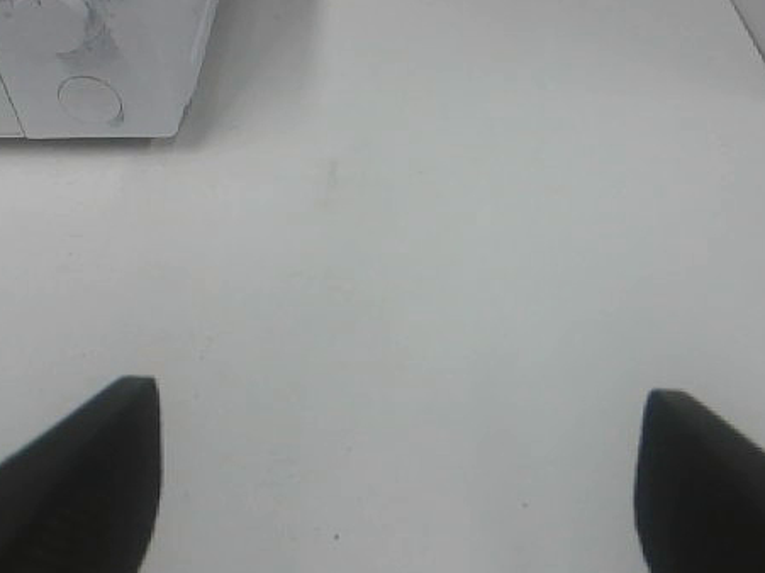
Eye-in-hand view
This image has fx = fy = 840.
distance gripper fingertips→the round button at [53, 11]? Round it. 0.36 m
